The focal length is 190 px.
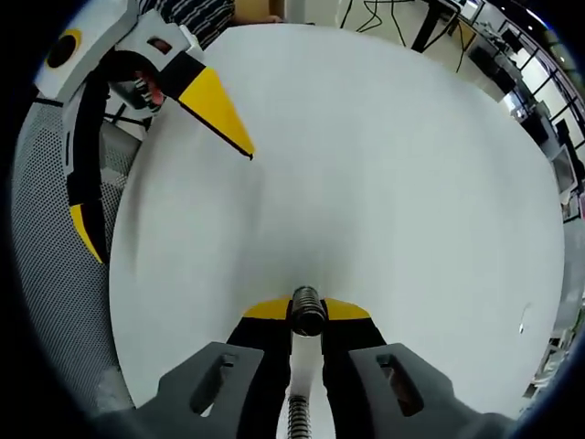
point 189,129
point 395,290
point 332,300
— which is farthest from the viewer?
point 189,129

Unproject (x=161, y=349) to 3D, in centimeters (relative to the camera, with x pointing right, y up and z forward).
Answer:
(-12.2, -11.7, 10.5)

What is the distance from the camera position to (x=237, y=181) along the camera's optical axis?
0.459ft

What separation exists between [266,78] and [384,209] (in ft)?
0.583

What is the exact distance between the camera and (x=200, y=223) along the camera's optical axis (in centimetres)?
13.2

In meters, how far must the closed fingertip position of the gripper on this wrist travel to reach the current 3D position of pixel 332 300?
0.030

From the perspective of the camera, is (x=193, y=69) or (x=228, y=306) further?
(x=228, y=306)

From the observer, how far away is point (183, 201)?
135mm

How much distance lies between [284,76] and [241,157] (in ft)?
0.364

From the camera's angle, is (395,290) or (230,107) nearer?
(230,107)

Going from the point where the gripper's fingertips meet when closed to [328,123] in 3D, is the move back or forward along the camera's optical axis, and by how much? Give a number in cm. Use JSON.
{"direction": "forward", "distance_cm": 2.9}

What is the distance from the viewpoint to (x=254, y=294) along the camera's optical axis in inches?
4.80

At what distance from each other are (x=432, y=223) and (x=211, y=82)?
0.181 meters

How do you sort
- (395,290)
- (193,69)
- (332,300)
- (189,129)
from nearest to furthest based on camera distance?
1. (193,69)
2. (332,300)
3. (395,290)
4. (189,129)

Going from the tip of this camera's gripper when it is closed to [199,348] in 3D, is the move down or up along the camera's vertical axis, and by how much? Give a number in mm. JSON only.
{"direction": "down", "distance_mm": 42}

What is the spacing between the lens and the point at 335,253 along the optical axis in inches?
5.11

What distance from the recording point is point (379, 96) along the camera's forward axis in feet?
0.546

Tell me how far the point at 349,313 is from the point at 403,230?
3.32 inches

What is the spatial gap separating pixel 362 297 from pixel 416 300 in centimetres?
4.8

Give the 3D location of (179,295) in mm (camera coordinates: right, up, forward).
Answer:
(-93, -61, 119)

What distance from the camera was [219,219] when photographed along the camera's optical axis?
0.133 metres

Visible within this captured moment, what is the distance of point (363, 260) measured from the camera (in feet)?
0.423

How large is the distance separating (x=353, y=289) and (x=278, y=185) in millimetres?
92

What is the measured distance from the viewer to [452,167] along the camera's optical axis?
15.0cm

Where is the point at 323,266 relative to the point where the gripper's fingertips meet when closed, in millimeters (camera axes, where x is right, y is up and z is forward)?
(12, 28, 2)

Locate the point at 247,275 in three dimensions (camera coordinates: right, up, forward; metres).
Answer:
(-0.036, -0.041, 0.125)
